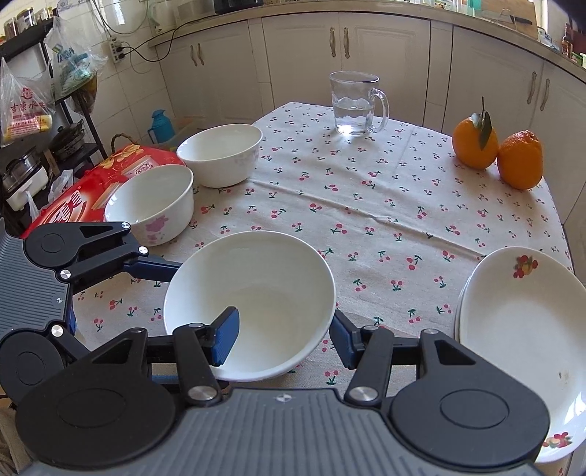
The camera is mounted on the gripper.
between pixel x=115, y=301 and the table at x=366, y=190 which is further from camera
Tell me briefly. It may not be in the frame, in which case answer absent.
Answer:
The table at x=366, y=190.
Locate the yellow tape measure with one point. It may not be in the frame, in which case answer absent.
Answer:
absent
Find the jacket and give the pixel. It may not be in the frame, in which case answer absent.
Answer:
absent
